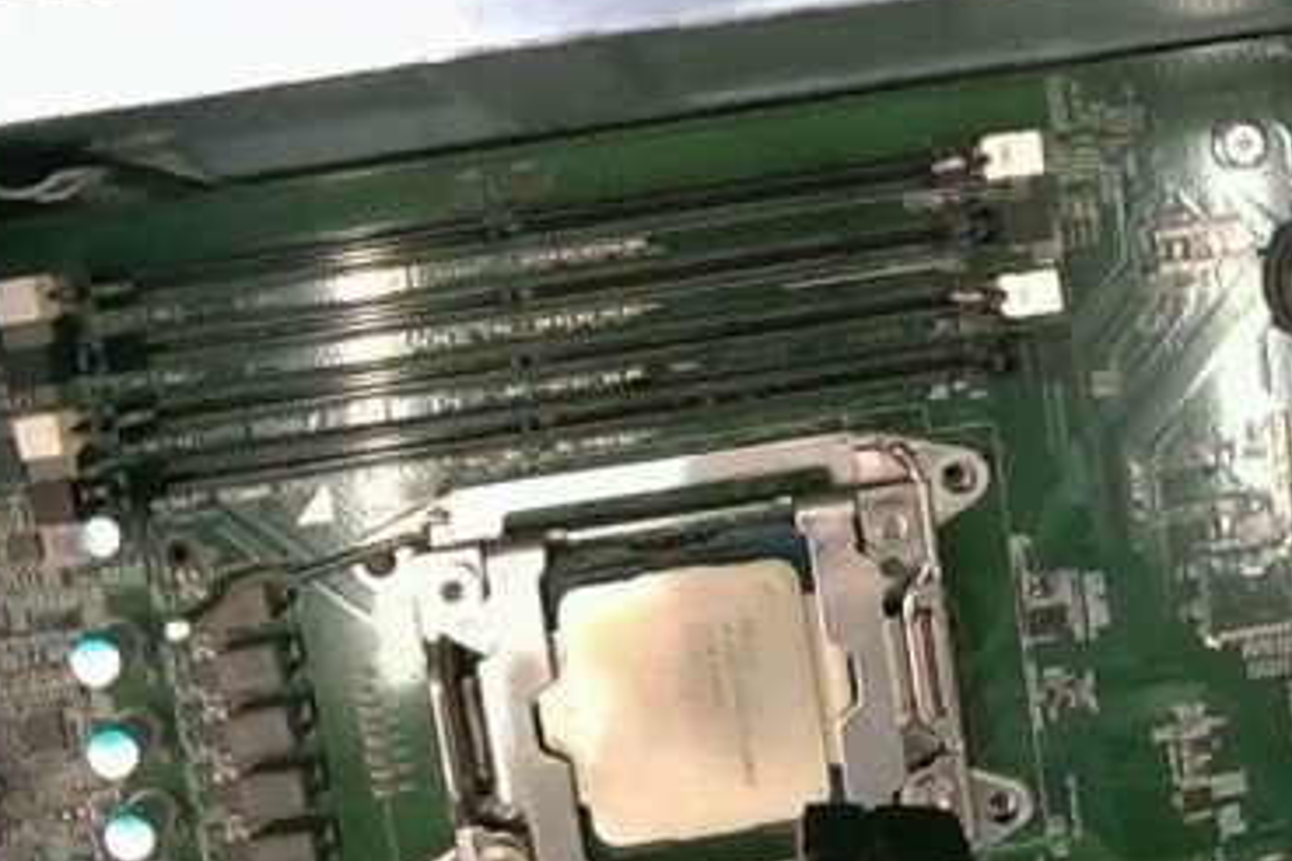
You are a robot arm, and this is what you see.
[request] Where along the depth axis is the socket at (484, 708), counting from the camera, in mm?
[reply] 223 millimetres
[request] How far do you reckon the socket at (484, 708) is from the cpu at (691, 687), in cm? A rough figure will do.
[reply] 3 centimetres
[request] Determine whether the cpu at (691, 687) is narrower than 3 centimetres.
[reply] no
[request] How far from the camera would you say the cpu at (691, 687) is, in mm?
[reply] 221 millimetres
